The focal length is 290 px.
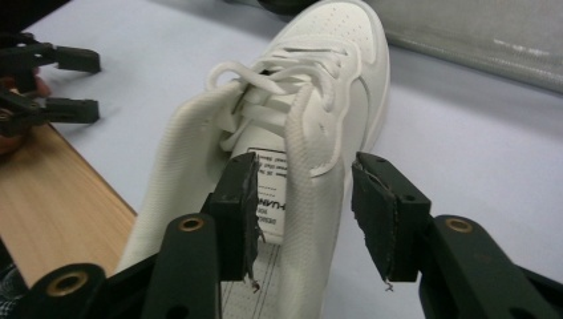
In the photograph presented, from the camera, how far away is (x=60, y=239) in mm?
239

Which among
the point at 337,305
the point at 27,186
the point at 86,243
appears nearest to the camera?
the point at 337,305

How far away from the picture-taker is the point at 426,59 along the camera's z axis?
242 mm

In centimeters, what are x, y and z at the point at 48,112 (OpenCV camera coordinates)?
(-20.5, -4.1, 25.2)

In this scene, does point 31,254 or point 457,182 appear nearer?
point 457,182

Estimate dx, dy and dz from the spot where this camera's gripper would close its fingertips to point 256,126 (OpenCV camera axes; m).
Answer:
(-0.022, -0.024, 0.044)

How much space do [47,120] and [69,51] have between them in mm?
94

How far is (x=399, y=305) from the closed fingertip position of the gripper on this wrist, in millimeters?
100

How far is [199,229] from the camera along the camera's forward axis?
6.6 cm

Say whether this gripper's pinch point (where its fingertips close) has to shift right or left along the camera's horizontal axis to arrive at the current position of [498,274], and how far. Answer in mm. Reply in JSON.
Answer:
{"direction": "right", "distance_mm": 31}

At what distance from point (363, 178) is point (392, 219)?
0.021 metres

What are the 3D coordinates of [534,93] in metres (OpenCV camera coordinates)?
(0.181, -0.047, 0.205)

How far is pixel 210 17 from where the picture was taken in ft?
1.122

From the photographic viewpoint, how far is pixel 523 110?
0.199m

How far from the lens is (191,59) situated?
0.307 m

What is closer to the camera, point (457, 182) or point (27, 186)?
point (457, 182)

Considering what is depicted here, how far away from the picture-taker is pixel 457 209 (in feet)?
0.572

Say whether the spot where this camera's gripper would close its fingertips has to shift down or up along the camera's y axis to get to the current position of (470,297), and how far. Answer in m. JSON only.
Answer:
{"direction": "down", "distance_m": 0.017}

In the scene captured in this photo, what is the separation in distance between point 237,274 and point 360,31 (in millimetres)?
163

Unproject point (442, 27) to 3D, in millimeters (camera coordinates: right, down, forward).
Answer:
(143, -117, 254)

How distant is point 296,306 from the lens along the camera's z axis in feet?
0.364

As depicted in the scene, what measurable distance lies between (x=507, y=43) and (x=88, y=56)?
0.400 meters

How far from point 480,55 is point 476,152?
0.090 m

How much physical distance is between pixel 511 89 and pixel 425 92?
0.058 m

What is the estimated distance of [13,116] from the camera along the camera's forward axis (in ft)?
0.776

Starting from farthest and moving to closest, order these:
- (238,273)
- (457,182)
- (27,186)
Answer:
(27,186) → (457,182) → (238,273)
